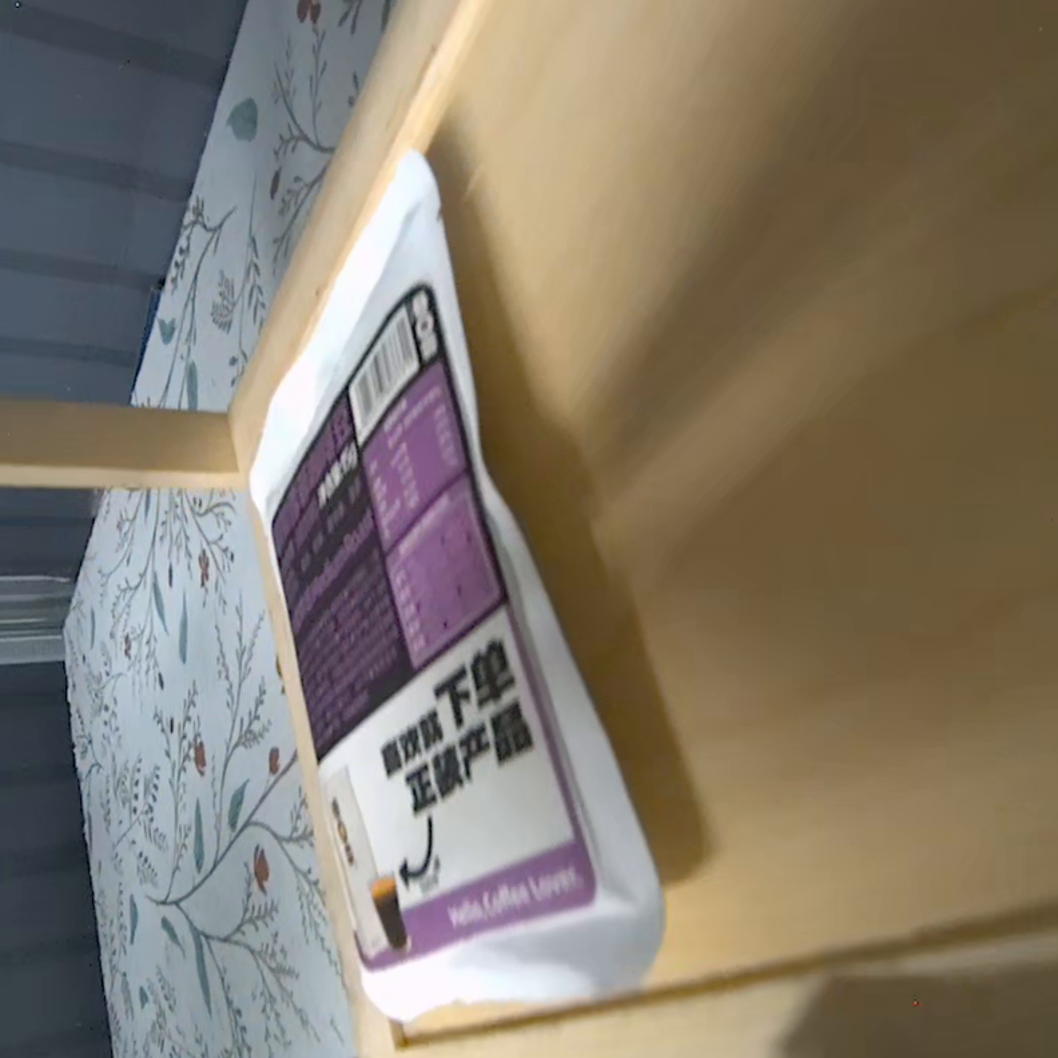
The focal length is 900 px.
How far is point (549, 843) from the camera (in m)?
0.125
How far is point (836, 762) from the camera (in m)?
0.097
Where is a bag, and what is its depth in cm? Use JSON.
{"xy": [496, 855], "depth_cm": 13.6}
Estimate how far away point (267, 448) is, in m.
0.215
